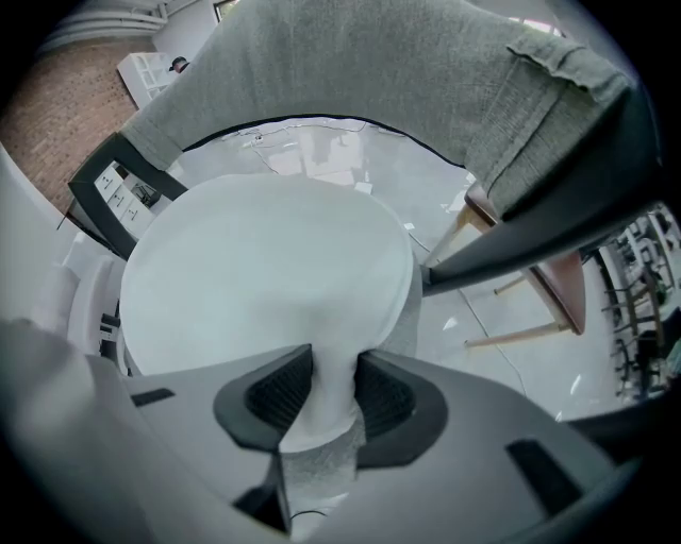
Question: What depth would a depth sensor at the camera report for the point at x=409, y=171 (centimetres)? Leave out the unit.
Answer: 89.5

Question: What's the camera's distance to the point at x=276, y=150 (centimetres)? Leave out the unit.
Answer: 117.8

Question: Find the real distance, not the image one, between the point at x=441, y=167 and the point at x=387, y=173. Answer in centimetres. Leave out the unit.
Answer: 46.0

